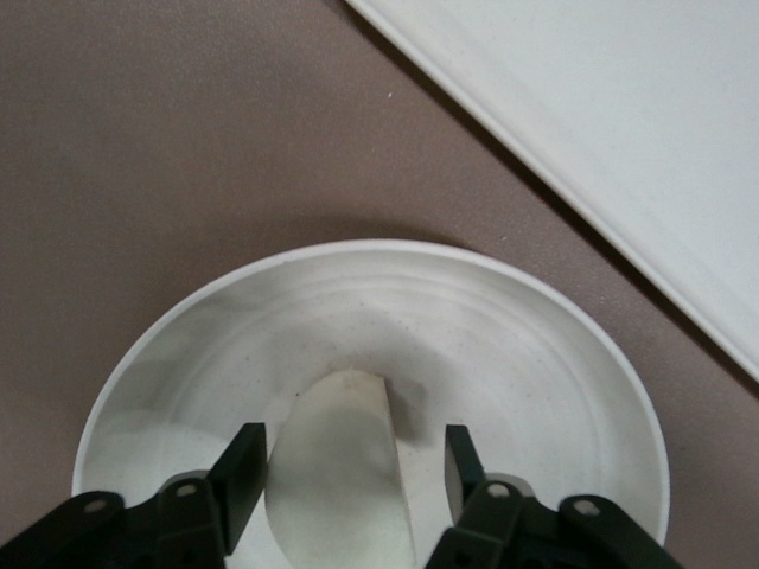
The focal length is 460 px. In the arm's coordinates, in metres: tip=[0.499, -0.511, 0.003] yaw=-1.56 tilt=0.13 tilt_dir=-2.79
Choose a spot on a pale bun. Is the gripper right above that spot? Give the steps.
Pale bun: at (338, 468)
Spot straight below the gripper: (354, 463)
Offset right in the picture ≈ -0.004 m
Offset up in the picture ≈ 0.017 m
Picture right, in the arm's axes = (cos(yaw), sin(yaw)) = (cos(-1.56), sin(-1.56)) = (0.011, -1.000)
Picture up, in the arm's axes = (-sin(yaw), cos(yaw)) = (1.000, 0.011)
Move = offset right × picture right + offset up × picture up = -0.004 × (0.011, -1.000) + 0.017 × (1.000, 0.011) = (0.017, 0.004) m
Target = tip + move = (0.499, -0.511) + (0.017, 0.004) = (0.516, -0.507) m
Distance to move = √(0.017² + 0.004²) = 0.017 m
Lined up (within 0.02 m)? 0.017 < 0.02, so yes
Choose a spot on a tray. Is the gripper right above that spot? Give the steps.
Tray: at (617, 132)
Spot straight below the gripper: (354, 463)
Offset right in the picture ≈ 0.087 m
Offset up in the picture ≈ 0.112 m
Picture right, in the arm's axes = (cos(yaw), sin(yaw)) = (cos(-1.56), sin(-1.56)) = (0.011, -1.000)
Picture up, in the arm's axes = (-sin(yaw), cos(yaw)) = (1.000, 0.011)
Move = offset right × picture right + offset up × picture up = 0.087 × (0.011, -1.000) + 0.112 × (1.000, 0.011) = (0.113, -0.086) m
Target = tip + move = (0.499, -0.511) + (0.113, -0.086) = (0.612, -0.597) m
Distance to move = √(0.113² + (-0.086)²) = 0.142 m
Lined up (within 0.02 m)? 0.142 ≥ 0.02, so no
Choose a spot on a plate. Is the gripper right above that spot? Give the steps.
Plate: at (474, 321)
Spot straight below the gripper: (354, 463)
Offset right in the picture ≈ 0.042 m
Offset up in the picture ≈ 0.052 m
Picture right, in the arm's axes = (cos(yaw), sin(yaw)) = (cos(-1.56), sin(-1.56)) = (0.011, -1.000)
Picture up, in the arm's axes = (-sin(yaw), cos(yaw)) = (1.000, 0.011)
Move = offset right × picture right + offset up × picture up = 0.042 × (0.011, -1.000) + 0.052 × (1.000, 0.011) = (0.052, -0.041) m
Target = tip + move = (0.499, -0.511) + (0.052, -0.041) = (0.551, -0.552) m
Distance to move = √(0.052² + (-0.041)²) = 0.066 m
Lined up (within 0.02 m)? 0.066 ≥ 0.02, so no
